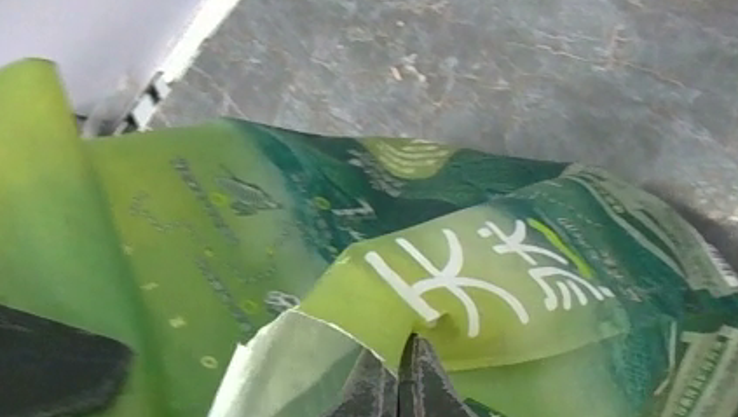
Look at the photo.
Input: Say the depth of the point at column 121, row 11. Answer in cm. A rough figure will do.
Output: Roughly 55 cm
Input: Which has the lower depth value, the point at column 0, row 49 or the point at column 2, row 131?
Output: The point at column 2, row 131
Input: How much is the distance from the point at column 386, row 63 to the point at column 519, row 47, in cm? A rough figure will do.
Output: Roughly 8 cm
Input: How far is the point at column 194, row 47 located from the point at column 2, row 131, in cm? A rough figure will do.
Output: Roughly 35 cm
Input: Distance between the point at column 121, row 11 and the point at column 690, row 152 please
Answer in cm. A rough figure will do.
Output: Roughly 40 cm
Input: How far away does the point at column 194, row 47 sit from the point where this was shot, in cm? A rough figure will do.
Output: Roughly 52 cm
